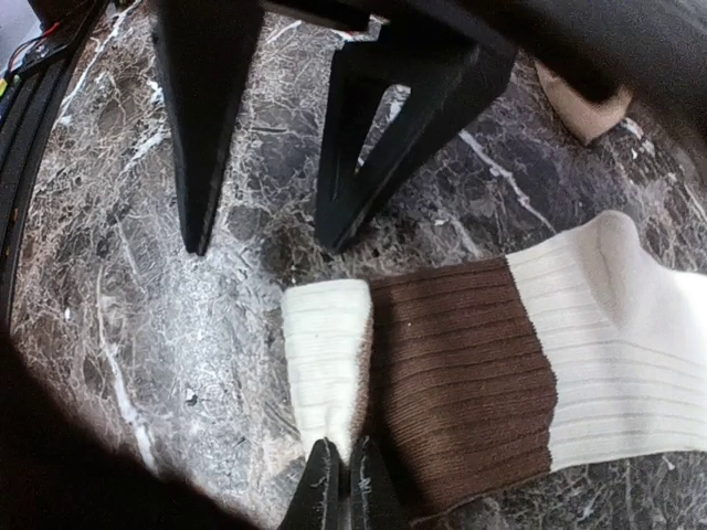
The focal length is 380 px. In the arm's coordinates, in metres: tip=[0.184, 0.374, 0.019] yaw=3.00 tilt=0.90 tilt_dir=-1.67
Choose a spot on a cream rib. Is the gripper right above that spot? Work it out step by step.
Cream rib: at (620, 320)
Where the gripper would land: (344, 457)
Offset right in the picture ≈ 0.097 m
Offset up in the picture ≈ 0.034 m
Picture right, in the arm's axes = (cos(yaw), sin(yaw)) = (cos(3.00), sin(3.00)) = (-0.990, 0.141)
Picture up, in the arm's axes = (-sin(yaw), cos(yaw)) = (-0.141, -0.990)
Move = offset right × picture right + offset up × picture up = 0.097 × (-0.990, 0.141) + 0.034 × (-0.141, -0.990) = (-0.101, -0.020) m
Target = tip + move = (0.184, 0.374) + (-0.101, -0.020) = (0.083, 0.354) m
Length of the move = √((-0.101)² + (-0.020)²) = 0.103 m
Lined up (within 0.02 m)? 0.103 ≥ 0.02, so no
